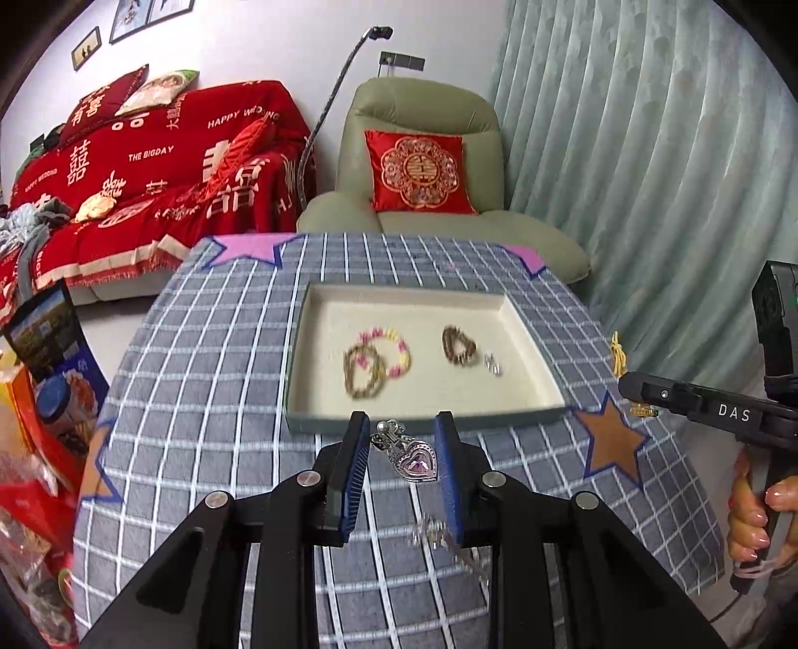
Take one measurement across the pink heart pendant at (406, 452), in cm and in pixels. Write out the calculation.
Actual size ~ 1.6 cm
Opposite edges: (394, 470), (416, 439)
Size in the image = sqrt((416 - 394)**2 + (470 - 439)**2) = 38 px
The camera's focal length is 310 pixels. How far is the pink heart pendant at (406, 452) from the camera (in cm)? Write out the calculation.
Distance from the camera = focal length * actual size / size in the image = 310 * 1.6 / 38 = 13.1 cm
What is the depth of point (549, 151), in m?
1.04
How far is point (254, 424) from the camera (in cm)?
26.4
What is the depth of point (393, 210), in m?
1.06
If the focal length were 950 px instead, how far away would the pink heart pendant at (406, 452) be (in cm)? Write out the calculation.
Distance from the camera = focal length * actual size / size in the image = 950 * 1.6 / 38 = 40.0 cm
